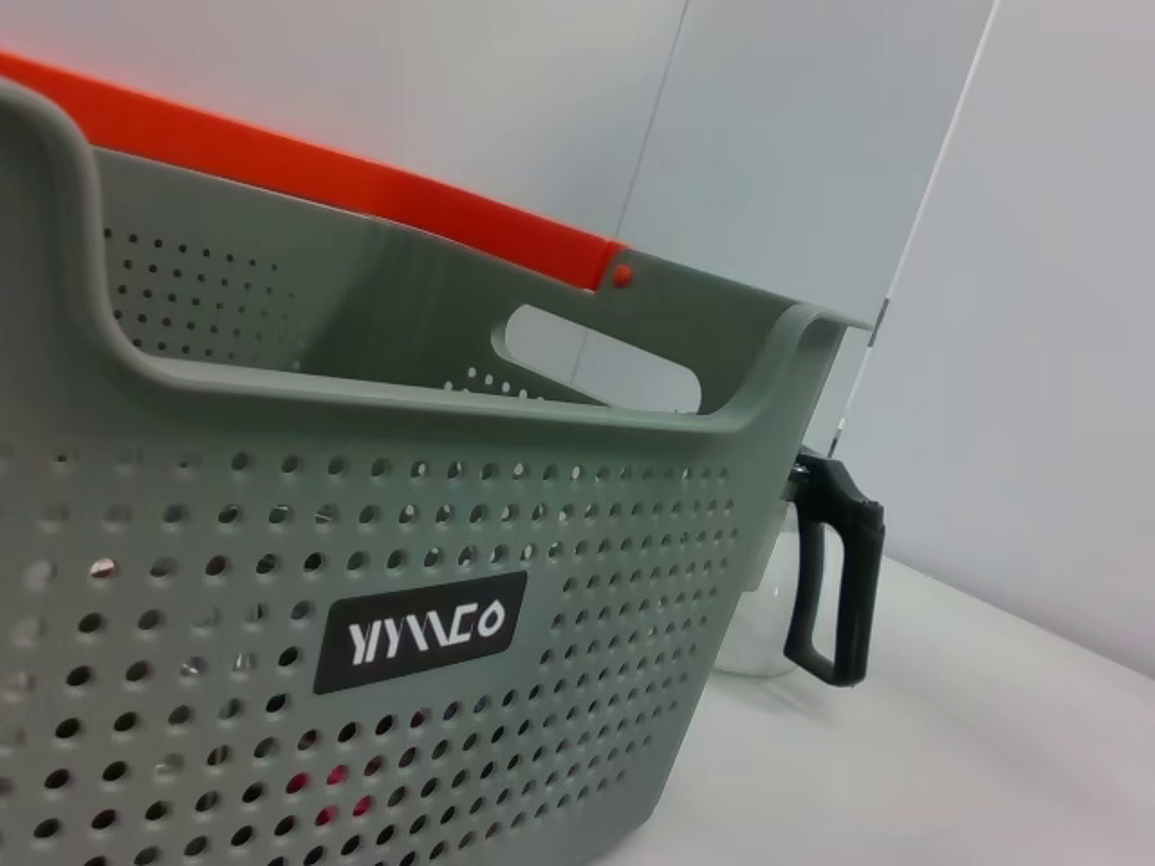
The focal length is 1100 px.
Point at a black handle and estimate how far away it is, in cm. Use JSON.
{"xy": [827, 497], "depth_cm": 54.0}
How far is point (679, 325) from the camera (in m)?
0.422
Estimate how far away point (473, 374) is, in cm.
48.9
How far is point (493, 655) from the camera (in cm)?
26.8
